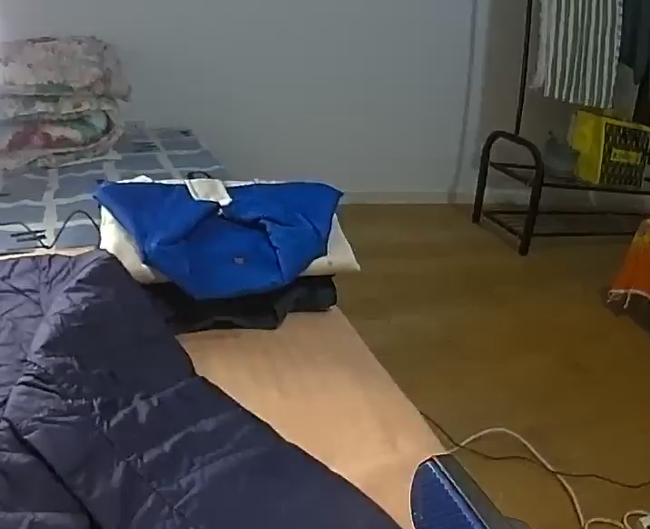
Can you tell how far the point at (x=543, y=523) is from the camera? 801 mm
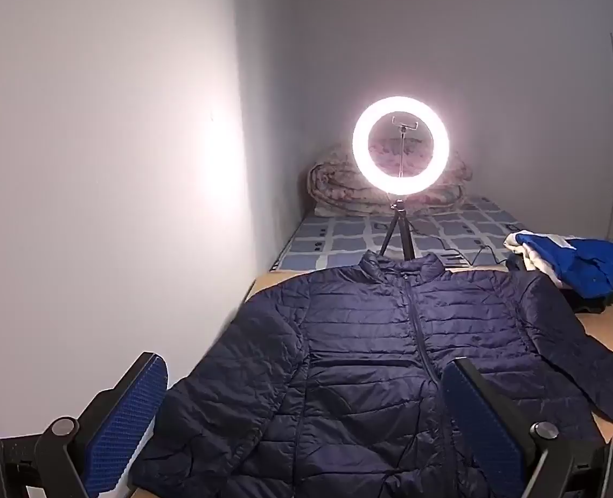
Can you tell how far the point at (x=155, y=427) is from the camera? 402 mm
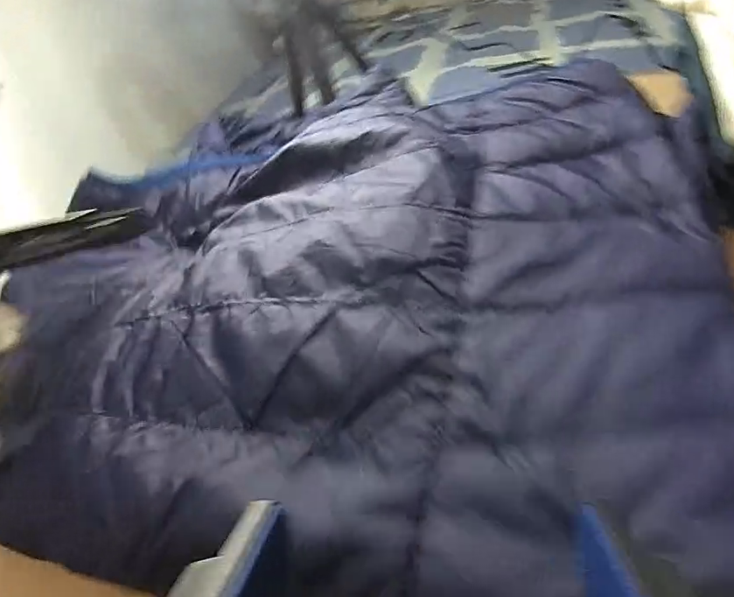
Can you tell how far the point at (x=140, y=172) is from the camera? 762 mm
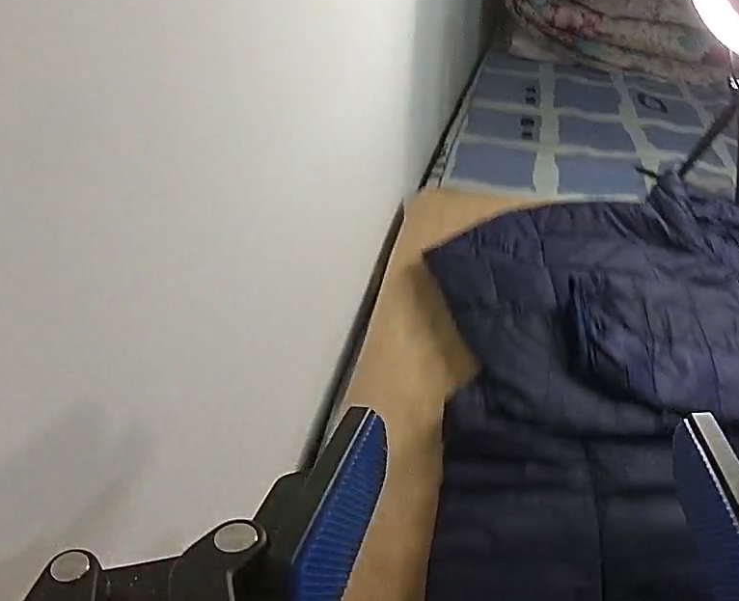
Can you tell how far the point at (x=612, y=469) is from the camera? 369 mm
